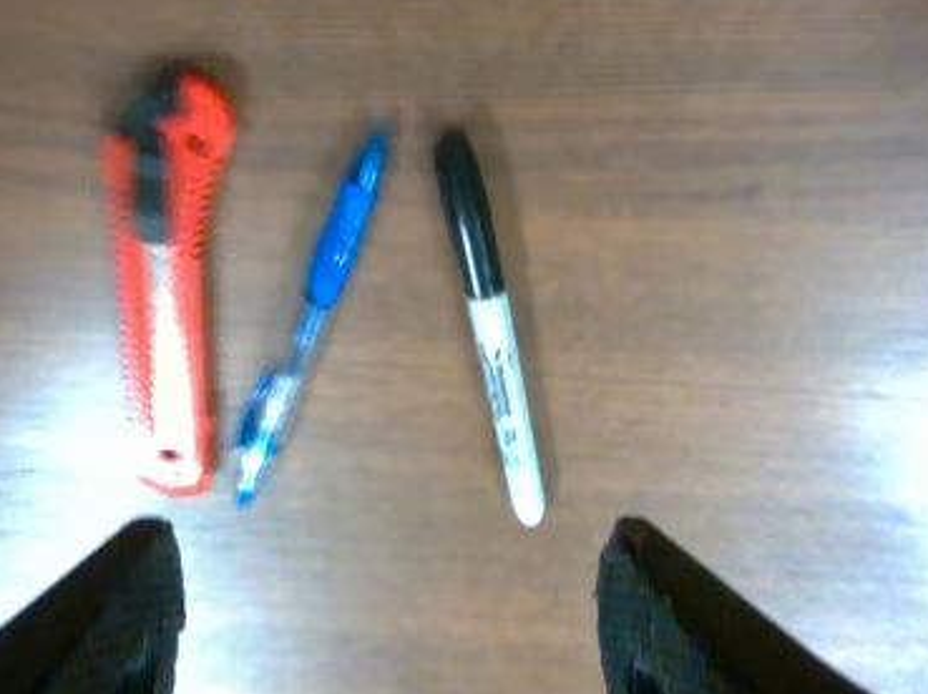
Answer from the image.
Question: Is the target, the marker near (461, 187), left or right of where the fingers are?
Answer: right

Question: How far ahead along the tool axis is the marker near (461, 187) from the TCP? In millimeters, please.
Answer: roughly 152 millimetres

